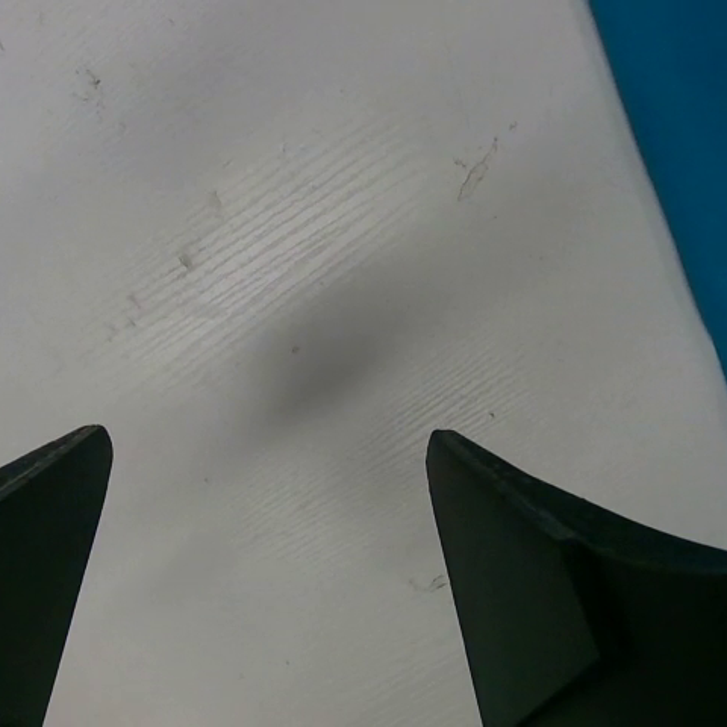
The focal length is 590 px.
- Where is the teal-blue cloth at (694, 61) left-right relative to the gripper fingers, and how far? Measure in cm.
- Just about 17cm right.
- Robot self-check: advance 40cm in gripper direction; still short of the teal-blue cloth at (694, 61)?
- Nope.
